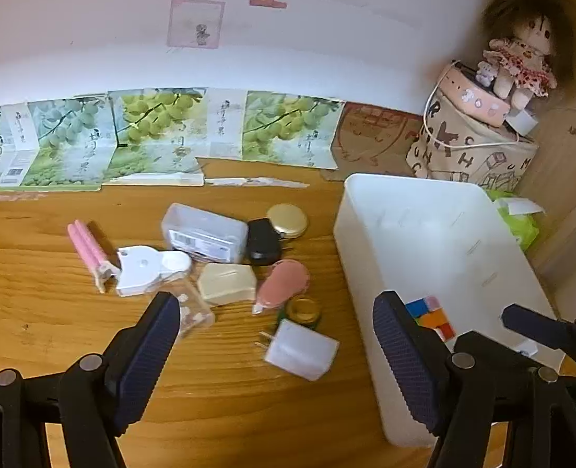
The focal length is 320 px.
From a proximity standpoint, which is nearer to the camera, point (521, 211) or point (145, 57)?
point (145, 57)

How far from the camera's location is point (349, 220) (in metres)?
0.36

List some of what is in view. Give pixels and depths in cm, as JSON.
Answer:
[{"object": "gold round tin", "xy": [287, 220], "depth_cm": 40.2}, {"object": "printed fabric box", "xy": [466, 145], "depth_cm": 40.4}, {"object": "pink oval case", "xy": [283, 284], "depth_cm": 34.2}, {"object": "cream box", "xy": [227, 284], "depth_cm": 32.1}, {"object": "white plug adapter", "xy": [302, 349], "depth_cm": 26.3}, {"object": "doll", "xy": [521, 57], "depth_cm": 33.6}]

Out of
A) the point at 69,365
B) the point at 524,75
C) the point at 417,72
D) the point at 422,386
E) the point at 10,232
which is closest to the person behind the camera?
the point at 422,386

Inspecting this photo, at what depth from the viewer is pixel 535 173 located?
1.458 ft

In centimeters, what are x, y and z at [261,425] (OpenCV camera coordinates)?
(-2.2, 17.7, 25.7)

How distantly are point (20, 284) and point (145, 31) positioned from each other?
35.9cm

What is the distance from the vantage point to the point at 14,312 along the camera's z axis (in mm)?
255

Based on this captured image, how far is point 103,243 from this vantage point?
1.123 feet

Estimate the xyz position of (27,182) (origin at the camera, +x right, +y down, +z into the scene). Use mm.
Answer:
(-400, -73, 370)

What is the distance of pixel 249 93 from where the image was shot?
1.429ft

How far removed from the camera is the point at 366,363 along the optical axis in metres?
0.32

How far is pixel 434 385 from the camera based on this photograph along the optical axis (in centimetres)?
6.9

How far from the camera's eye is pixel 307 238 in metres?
0.41

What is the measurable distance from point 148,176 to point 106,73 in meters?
0.17

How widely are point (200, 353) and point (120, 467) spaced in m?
0.26

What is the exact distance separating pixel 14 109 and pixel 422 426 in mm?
665

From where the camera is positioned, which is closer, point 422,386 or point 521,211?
point 422,386
